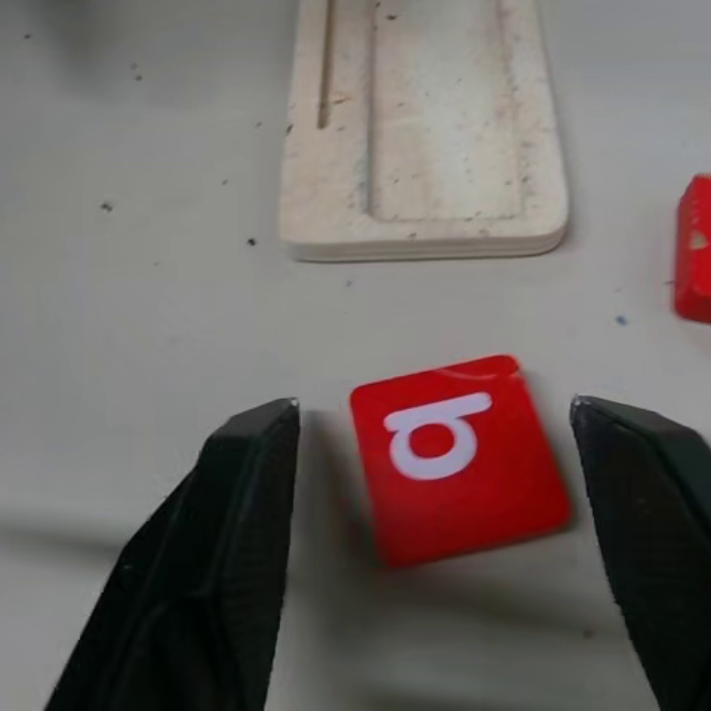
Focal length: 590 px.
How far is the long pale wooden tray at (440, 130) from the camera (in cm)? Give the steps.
Real size ≈ 6.0 cm
Edge pixels: (288, 130), (556, 130)
Apparent size = 556 − 288 = 268 px
Depth = focal length × real size ÷ apparent size = 590 × 6.0 ÷ 268 = 13.2 cm
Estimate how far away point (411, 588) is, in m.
0.094
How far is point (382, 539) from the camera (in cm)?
9.3
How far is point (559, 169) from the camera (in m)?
0.122
